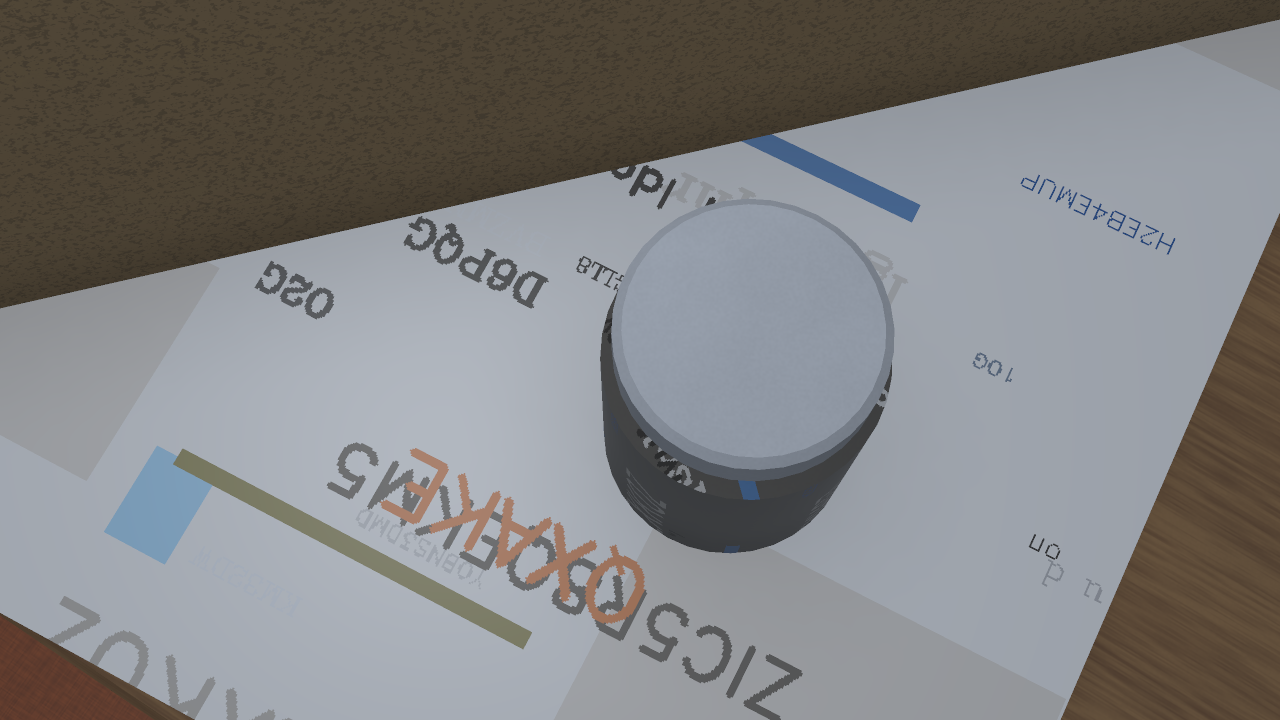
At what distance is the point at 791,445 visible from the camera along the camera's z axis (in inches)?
12.33

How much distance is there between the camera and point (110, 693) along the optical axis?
1227 millimetres

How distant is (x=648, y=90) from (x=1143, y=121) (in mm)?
143

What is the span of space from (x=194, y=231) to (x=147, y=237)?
11 mm

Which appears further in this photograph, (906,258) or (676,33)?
(906,258)

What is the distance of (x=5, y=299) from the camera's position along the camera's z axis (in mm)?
414

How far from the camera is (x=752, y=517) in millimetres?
351

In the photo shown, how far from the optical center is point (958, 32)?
1.316 feet

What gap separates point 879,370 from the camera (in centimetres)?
31.8

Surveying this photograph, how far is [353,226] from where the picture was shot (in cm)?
42.4

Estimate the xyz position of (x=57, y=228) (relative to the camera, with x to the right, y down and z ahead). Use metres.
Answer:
(-0.139, -0.031, 0.381)

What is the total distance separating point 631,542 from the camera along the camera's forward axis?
1.322 ft

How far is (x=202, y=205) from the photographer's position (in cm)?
38.9

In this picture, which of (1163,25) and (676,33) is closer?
(676,33)

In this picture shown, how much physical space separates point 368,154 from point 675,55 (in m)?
0.077

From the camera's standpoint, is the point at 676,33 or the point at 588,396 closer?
the point at 676,33

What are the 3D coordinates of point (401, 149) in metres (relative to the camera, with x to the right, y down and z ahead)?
(-0.058, -0.051, 0.386)

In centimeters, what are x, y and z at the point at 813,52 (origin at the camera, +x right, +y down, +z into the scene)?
(4.2, -7.5, 39.1)

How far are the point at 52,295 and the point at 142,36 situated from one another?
0.131 meters

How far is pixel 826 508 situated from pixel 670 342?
0.105 m

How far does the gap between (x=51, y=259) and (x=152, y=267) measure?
0.028 metres
